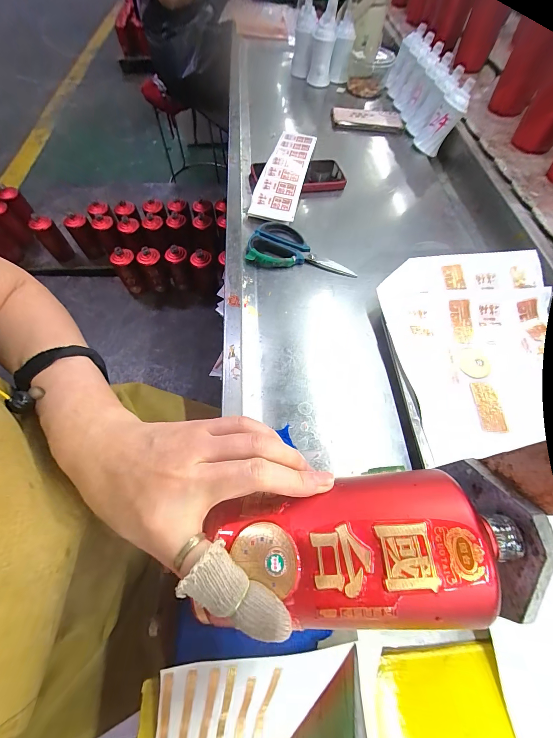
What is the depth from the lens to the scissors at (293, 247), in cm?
44.2
